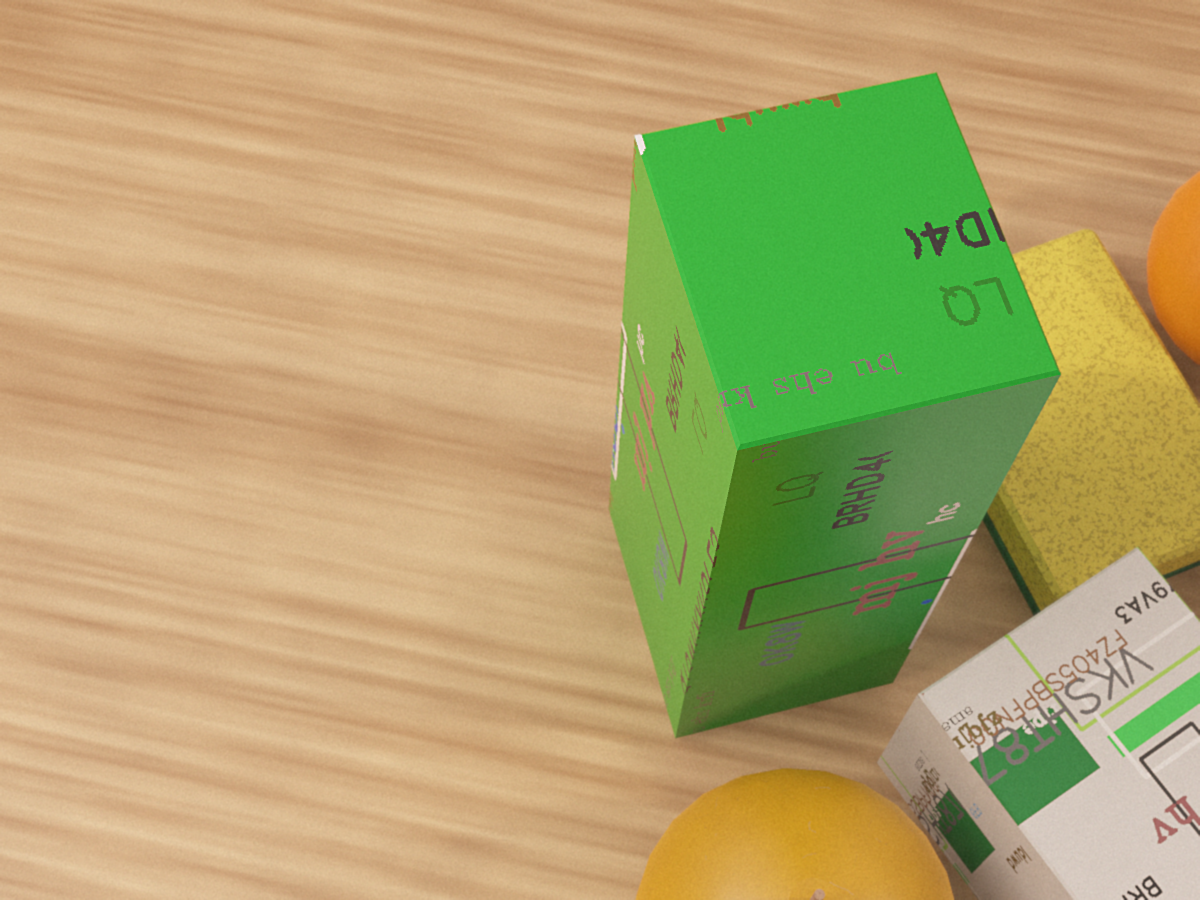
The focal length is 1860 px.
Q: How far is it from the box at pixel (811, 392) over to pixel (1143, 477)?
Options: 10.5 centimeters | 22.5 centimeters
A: 22.5 centimeters
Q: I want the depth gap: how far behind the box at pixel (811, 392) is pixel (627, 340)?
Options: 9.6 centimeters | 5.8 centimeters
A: 9.6 centimeters
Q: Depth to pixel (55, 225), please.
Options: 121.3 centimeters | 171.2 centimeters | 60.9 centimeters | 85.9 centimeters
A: 60.9 centimeters
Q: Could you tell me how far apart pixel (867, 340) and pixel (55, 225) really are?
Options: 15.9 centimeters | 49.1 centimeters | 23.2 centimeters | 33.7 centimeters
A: 33.7 centimeters
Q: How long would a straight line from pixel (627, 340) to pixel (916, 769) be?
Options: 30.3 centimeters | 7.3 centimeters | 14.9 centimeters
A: 14.9 centimeters
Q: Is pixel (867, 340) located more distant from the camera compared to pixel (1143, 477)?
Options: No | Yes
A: No
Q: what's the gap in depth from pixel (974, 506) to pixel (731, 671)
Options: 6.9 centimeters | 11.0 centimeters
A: 6.9 centimeters
